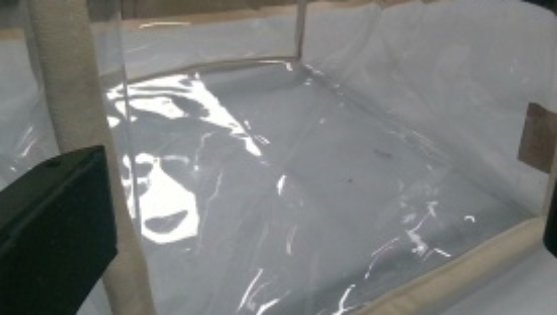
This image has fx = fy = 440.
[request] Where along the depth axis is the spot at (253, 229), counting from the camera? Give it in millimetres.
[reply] That's 203 mm.
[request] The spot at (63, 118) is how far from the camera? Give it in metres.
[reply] Close to 0.086 m.
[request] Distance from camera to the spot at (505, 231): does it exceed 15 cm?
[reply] Yep.
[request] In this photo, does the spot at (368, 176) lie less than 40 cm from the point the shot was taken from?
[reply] Yep.
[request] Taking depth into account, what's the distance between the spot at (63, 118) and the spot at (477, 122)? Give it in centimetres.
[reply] Straight line: 27.9 cm.
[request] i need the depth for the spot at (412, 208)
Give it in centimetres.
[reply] About 22.3 cm.
